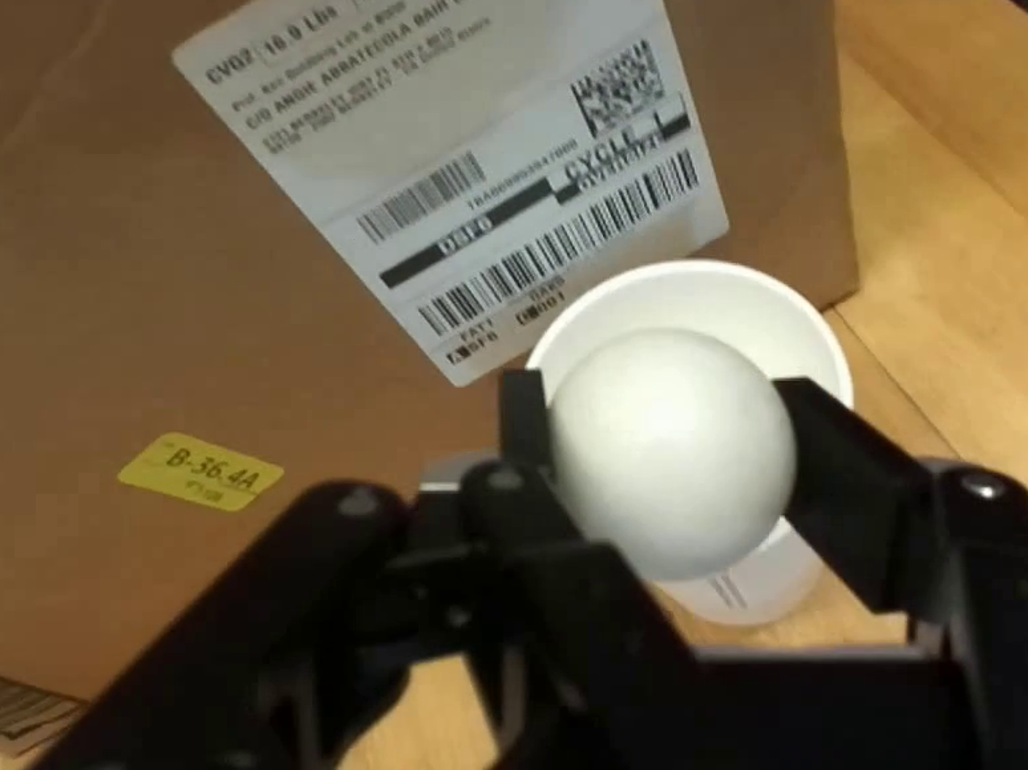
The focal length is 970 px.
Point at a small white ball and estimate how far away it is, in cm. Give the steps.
Location: (668, 416)
Edge pixels: (657, 330), (691, 578)
Apparent size = sqrt((691 - 657)^2 + (578 - 330)^2) = 250 px
Actual size: about 3.8 cm
Distance from the camera = focal length * actual size / apparent size = 970 * 3.8 / 250 = 14.7 cm
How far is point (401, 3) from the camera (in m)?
0.204
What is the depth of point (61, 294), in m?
0.225
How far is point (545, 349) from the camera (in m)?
0.275
